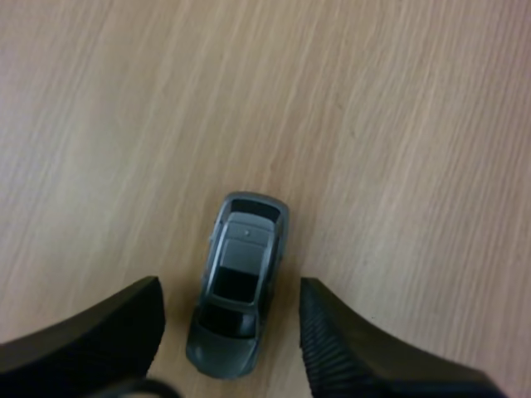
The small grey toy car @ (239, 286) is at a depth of 10.9 centimeters.
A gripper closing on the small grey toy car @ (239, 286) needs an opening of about 2.5 centimeters.
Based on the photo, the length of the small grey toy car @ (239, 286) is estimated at 6.7 centimeters.
